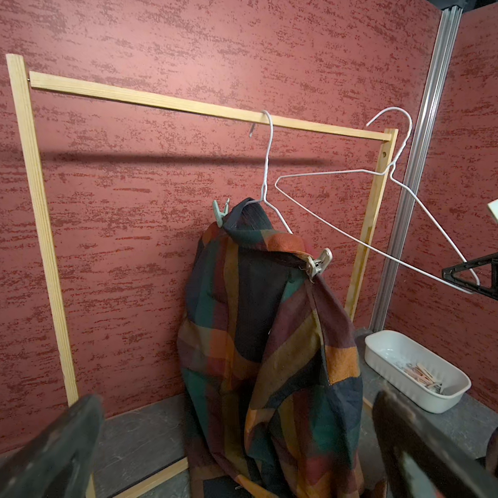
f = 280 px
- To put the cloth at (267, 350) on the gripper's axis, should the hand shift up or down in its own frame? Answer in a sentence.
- Move down.
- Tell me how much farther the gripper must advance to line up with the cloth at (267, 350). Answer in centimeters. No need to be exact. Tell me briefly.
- Approx. 20 centimetres.
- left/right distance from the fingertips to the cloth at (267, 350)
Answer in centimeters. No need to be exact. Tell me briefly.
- Something like 4 centimetres to the right.
